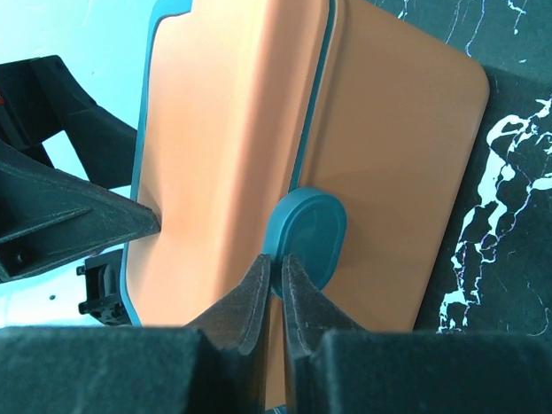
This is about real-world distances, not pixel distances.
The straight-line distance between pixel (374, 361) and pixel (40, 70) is 29.4 cm.
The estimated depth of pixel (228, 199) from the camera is 15.1 cm.
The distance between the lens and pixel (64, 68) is 26.8 cm.
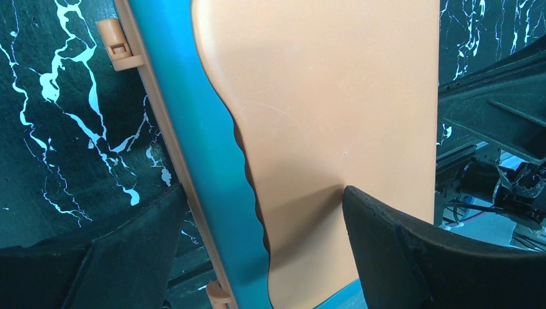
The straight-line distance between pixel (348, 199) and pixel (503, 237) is 74.5 cm.
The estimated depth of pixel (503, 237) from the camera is 64.6 cm.
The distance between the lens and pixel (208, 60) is 9.8 cm.
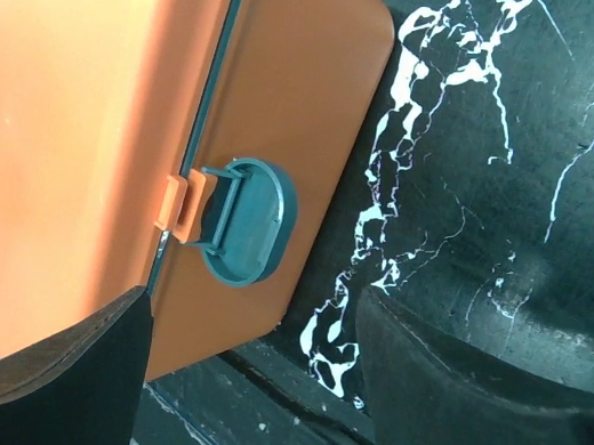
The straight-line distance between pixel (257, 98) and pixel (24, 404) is 14.3 cm.
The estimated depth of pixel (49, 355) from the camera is 8.7 cm.
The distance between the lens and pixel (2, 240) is 19.8 cm.
